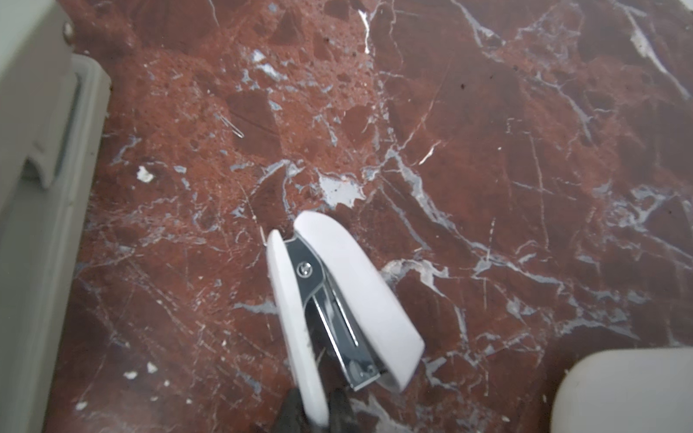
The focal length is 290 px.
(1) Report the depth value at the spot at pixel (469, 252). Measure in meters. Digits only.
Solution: 0.147
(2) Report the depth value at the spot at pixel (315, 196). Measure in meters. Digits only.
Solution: 0.127
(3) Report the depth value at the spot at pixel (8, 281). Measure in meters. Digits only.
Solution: 0.071
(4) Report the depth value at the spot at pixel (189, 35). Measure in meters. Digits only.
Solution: 0.128
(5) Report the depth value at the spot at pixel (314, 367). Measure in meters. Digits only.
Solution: 0.083
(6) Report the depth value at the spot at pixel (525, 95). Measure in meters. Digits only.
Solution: 0.199
